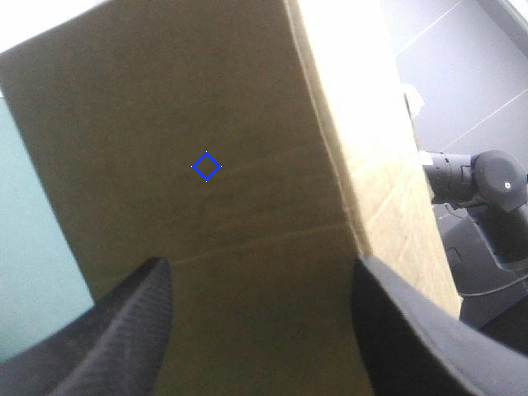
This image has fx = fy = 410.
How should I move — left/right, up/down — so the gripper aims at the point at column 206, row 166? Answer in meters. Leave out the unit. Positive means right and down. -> -0.018, -0.031
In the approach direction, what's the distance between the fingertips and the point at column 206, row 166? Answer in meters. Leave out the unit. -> 0.018
